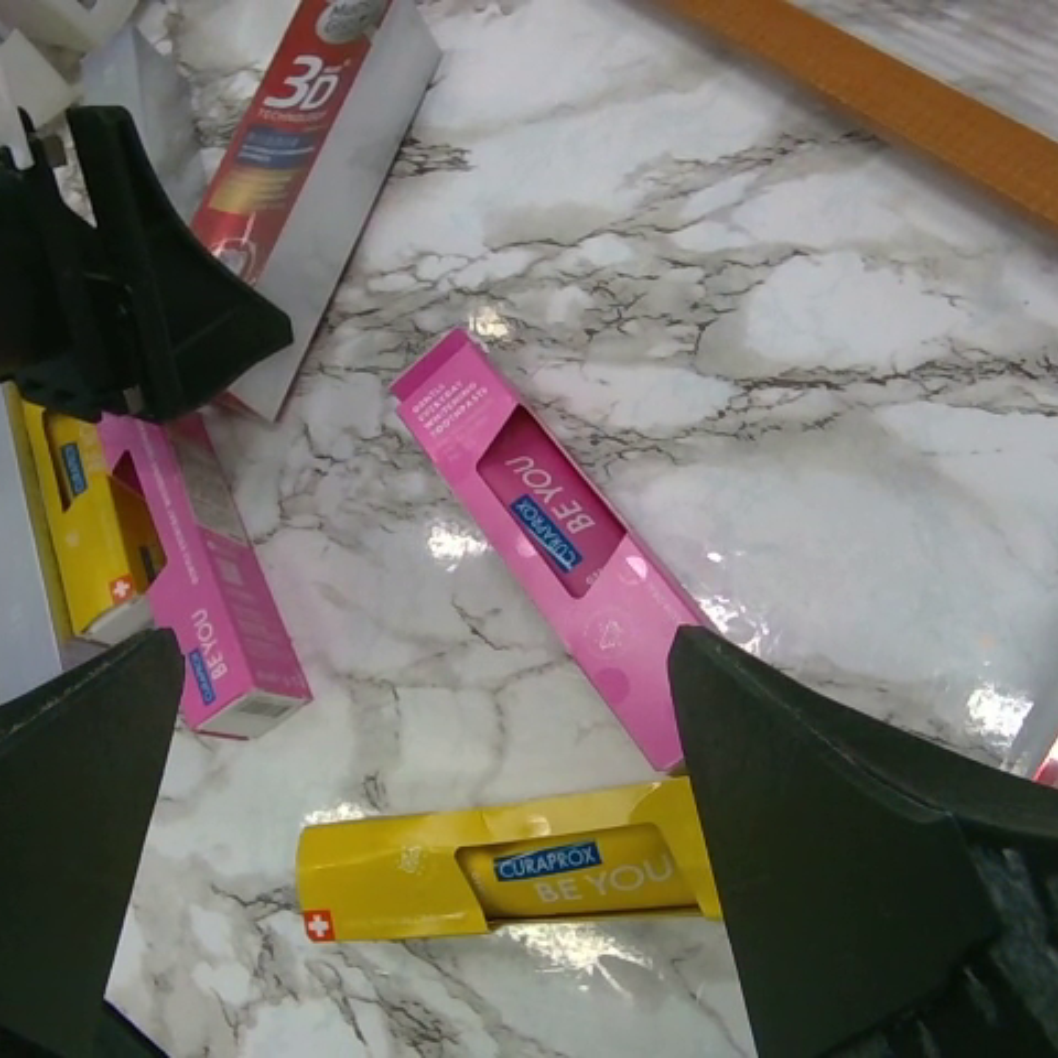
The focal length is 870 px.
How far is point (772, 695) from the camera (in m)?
0.106
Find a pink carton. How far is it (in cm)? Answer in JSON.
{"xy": [605, 594], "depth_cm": 26.1}
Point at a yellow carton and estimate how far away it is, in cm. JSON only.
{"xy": [598, 854], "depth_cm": 24.4}
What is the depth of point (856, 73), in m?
0.281
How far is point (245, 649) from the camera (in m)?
0.315
